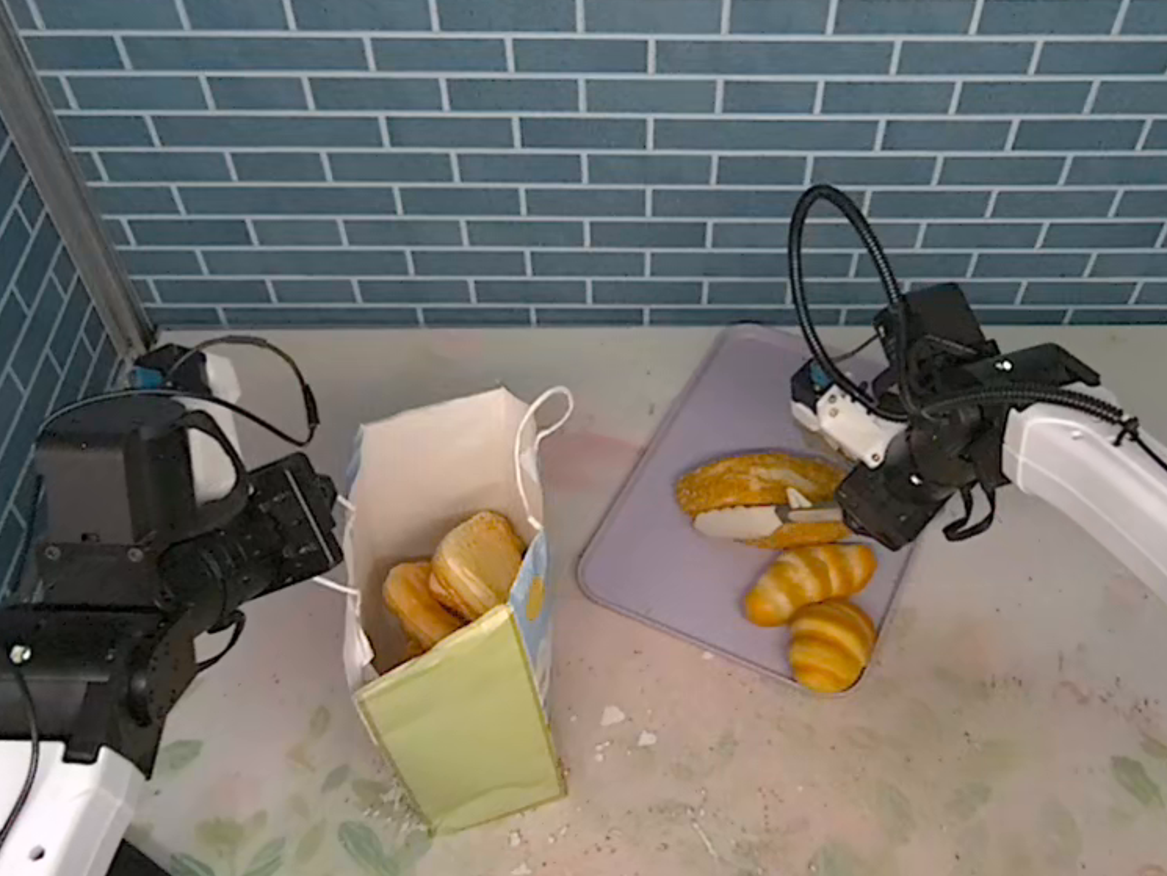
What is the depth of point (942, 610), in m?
1.02
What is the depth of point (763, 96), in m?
1.06
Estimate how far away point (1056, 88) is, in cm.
106.2
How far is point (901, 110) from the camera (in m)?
1.08
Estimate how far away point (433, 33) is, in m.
1.02
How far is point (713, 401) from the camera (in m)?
1.20
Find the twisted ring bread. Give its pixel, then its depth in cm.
(415, 613), 83.4 cm
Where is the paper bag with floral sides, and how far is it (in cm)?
(445, 533), 85.0 cm
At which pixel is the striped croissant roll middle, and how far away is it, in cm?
(787, 582), 100.3 cm
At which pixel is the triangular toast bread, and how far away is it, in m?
(473, 571), 0.823 m
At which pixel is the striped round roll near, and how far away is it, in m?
(830, 641), 0.951 m
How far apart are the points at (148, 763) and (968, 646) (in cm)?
70.8
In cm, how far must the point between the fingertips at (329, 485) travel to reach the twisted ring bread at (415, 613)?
14.0
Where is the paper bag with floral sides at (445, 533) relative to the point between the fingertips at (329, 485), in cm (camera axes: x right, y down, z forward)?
5.6, 4.1, 11.0
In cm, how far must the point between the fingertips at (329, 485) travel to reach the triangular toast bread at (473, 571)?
13.3
